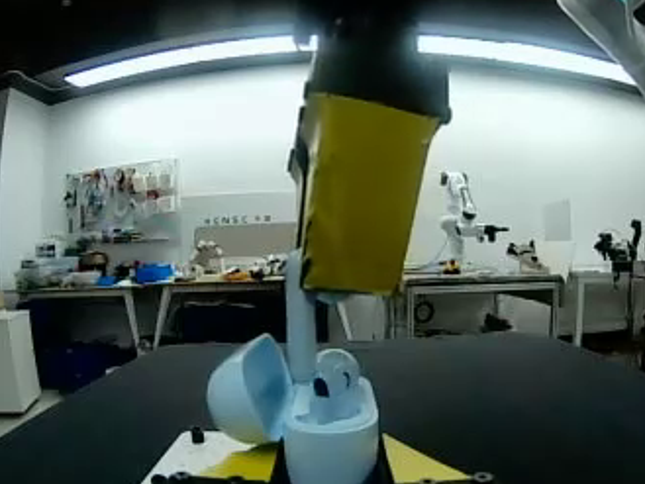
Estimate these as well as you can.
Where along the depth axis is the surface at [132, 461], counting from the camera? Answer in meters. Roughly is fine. Roughly 0.26 meters
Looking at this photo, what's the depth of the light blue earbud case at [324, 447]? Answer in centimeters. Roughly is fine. Roughly 9 centimeters
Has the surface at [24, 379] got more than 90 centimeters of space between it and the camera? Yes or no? Yes
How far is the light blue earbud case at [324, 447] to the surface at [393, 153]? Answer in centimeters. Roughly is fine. Roughly 7 centimeters
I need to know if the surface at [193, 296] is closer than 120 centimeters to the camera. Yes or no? No
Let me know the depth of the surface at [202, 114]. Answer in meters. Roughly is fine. Roughly 3.24 meters
